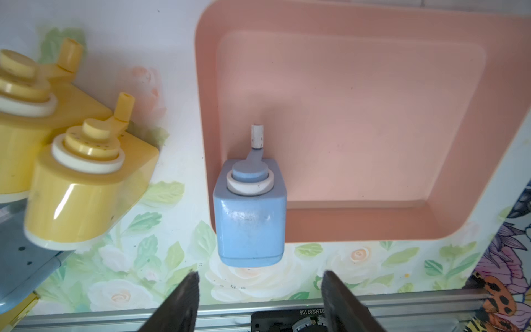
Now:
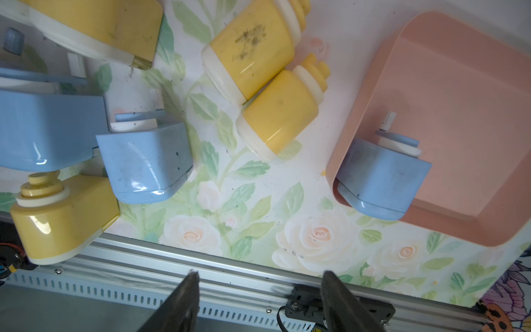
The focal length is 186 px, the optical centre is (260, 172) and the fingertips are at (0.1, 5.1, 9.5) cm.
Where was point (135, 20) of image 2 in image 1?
out of view
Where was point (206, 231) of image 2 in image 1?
[131, 290]
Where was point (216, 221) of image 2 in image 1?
[136, 279]
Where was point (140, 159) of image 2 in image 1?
out of view
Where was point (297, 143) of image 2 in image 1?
[177, 183]
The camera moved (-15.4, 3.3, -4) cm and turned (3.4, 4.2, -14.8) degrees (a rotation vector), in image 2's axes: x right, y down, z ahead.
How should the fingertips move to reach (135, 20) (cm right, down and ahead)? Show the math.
In image 1: out of view, so can't triangulate
Estimated depth ~ 15.5 cm
Right of the camera ~ -10.5 cm
Down from the camera ~ -11.9 cm
From the fingertips = (right, down, depth) - fingertips = (-10.5, -11.9, 15.5) - (0.1, 5.1, 9.5) = (-10.6, -17.0, 6.0) cm
Between the fingers? no
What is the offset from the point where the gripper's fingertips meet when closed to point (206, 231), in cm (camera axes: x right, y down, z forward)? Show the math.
In image 1: (131, 290)
Lens distortion: small
Corrected for the turn = (131, 290) rotated by (-3.4, -4.2, 14.8) degrees = (74, 271)
Shift in x = 74 - 206 = -132 px
Pixels from centre = 74 - 260 = -186 px
Depth = (focal length * move right - pixels from centre * move ahead) / shift = (186 * (-15.4) - (-186) * (-4)) / (-132) = (-2864.4 - 744) / (-132) = -3608.4 / (-132) = 27.3 cm
Right of the camera ~ -8.0 cm
Down from the camera ~ 8.1 cm
From the fingertips = (right, down, depth) - fingertips = (-8.0, 8.1, 27.3) - (0.1, 5.1, 9.5) = (-8.1, 3.0, 17.8) cm
Between the fingers? no
